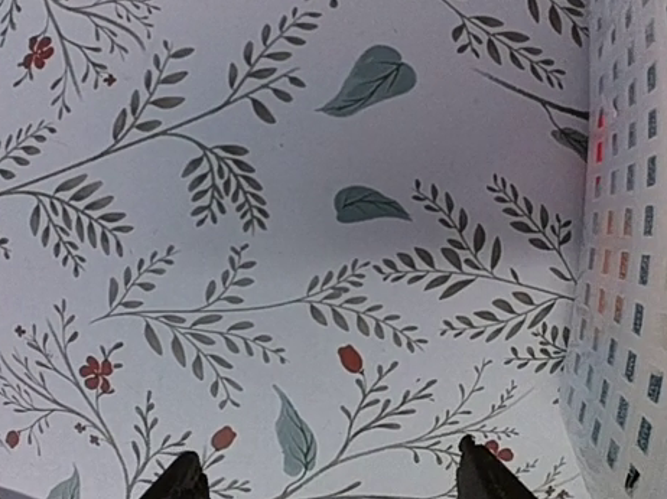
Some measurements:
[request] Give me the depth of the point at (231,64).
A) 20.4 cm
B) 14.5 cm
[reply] B) 14.5 cm
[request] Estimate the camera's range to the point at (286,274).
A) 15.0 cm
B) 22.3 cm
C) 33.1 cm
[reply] A) 15.0 cm
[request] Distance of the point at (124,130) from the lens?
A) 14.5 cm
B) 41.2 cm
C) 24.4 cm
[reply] A) 14.5 cm
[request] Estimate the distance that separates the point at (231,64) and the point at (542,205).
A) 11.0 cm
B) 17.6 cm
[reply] A) 11.0 cm
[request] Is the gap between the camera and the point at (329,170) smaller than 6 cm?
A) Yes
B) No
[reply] B) No
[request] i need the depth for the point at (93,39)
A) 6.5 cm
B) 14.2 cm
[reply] B) 14.2 cm
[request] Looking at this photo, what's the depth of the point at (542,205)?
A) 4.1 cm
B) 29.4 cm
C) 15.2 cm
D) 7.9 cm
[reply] C) 15.2 cm
